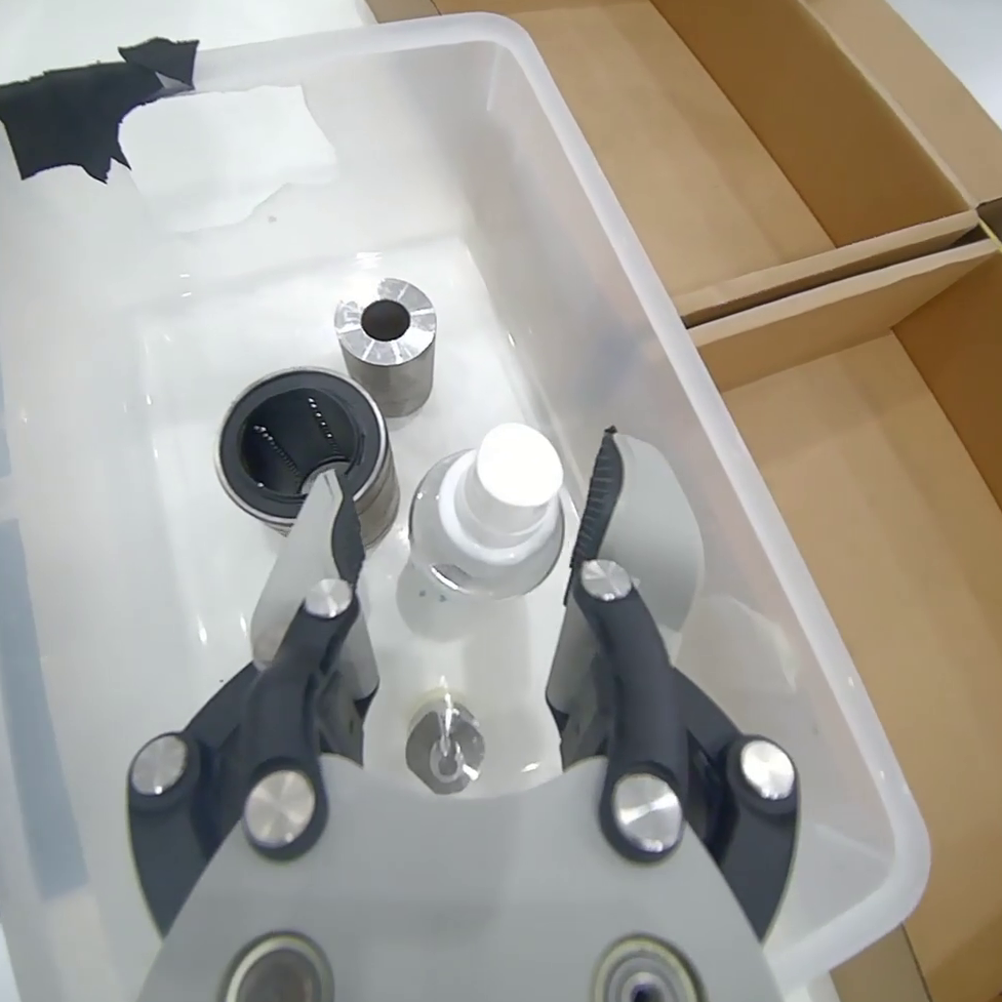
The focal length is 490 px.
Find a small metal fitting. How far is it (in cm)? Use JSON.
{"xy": [445, 747], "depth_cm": 18.6}
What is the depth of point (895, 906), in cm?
10.2
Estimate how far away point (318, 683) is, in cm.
7.3
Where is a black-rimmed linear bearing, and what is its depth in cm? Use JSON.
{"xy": [296, 450], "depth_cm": 18.6}
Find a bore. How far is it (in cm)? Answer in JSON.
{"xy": [388, 347], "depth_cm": 18.0}
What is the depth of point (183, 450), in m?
0.211
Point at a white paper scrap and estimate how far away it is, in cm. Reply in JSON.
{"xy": [225, 161], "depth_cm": 18.1}
